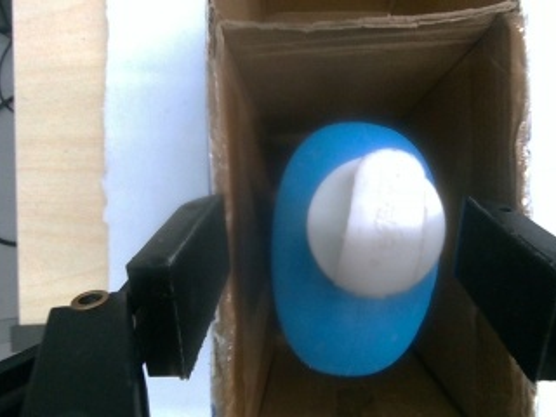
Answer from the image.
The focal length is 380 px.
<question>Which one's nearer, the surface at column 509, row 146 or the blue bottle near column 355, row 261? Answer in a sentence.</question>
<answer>Checking the surface at column 509, row 146 against the blue bottle near column 355, row 261, the one with less depth is the blue bottle near column 355, row 261.</answer>
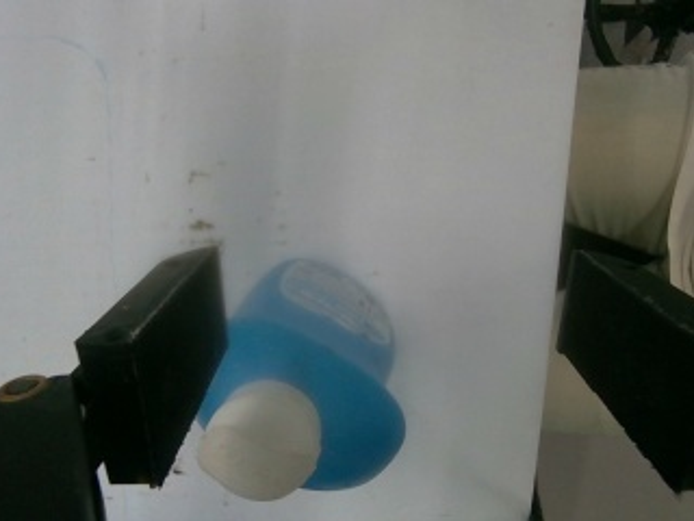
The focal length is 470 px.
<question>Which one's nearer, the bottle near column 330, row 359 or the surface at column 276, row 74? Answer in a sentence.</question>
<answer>Checking the bottle near column 330, row 359 against the surface at column 276, row 74, the one with less depth is the bottle near column 330, row 359.</answer>
